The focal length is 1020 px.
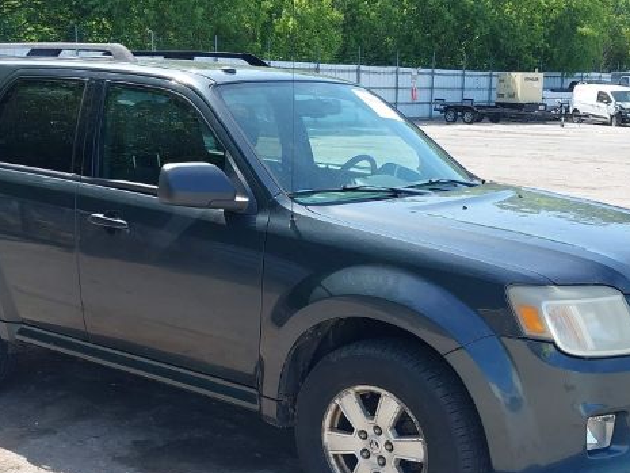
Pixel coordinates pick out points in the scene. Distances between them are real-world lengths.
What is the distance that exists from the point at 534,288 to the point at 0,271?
2943mm

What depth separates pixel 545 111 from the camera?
46151 mm

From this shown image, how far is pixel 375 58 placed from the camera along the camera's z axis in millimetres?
55738

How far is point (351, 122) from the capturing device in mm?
5259

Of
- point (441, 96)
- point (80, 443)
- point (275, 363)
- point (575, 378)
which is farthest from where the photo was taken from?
point (441, 96)

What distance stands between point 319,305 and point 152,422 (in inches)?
67.4

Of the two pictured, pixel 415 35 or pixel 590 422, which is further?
pixel 415 35

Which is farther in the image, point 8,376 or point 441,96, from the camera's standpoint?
point 441,96

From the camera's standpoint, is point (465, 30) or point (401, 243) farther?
point (465, 30)

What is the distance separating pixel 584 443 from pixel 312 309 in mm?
1169

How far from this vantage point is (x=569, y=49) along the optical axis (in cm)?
6286

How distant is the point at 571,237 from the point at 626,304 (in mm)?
421

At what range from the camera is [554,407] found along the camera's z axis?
3.62 metres

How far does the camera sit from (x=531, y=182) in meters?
18.0

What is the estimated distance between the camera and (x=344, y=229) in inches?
162

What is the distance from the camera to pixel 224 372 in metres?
4.48

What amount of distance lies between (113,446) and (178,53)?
2.34 metres

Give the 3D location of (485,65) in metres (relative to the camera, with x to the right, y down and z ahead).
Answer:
(10.01, -9.99, 60.47)

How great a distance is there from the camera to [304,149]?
4.83 meters

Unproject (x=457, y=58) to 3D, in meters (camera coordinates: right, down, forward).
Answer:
(8.18, -10.18, 59.28)

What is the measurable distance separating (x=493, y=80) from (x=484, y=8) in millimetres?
7192

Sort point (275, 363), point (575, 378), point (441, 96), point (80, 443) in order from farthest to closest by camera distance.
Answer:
point (441, 96) → point (80, 443) → point (275, 363) → point (575, 378)

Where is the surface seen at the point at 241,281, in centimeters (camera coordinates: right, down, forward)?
(-31, 19, 435)
